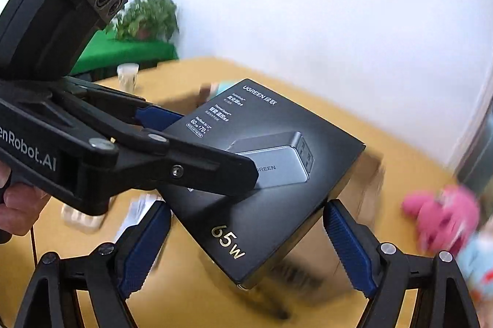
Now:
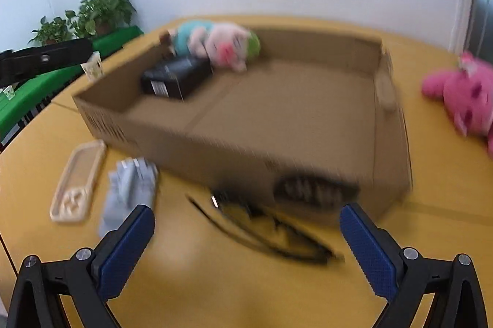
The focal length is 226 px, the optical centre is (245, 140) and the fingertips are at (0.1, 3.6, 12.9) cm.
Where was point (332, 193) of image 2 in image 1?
[304, 280]
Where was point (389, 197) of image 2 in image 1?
[343, 289]
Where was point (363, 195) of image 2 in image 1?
[324, 285]
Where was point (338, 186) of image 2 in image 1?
[310, 276]
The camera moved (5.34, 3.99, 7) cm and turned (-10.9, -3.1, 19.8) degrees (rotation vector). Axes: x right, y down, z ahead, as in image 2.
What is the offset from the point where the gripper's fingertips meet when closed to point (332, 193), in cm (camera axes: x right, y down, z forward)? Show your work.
Match in image 1: (304, 280)
Lens distortion: too large to triangulate
Depth by eye: about 16.2 cm
Right of the camera: about 6.7 cm
Down from the camera: about 4.1 cm
Offset = (right, down, depth) - fingertips = (6.7, 4.1, 16.2) - (0.1, 3.6, 12.9) = (6.6, 0.5, 3.3) cm
Between the fingers? no
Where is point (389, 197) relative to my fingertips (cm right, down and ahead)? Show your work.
Match in image 1: (343, 289)
Lens distortion: too large to triangulate
Depth by eye: about 14.1 cm
Right of the camera: about 10.8 cm
Down from the camera: about 4.3 cm
Offset = (right, down, depth) - fingertips = (10.8, 4.3, 14.1) - (0.1, 3.6, 12.9) = (10.7, 0.7, 1.2) cm
Between the fingers? no
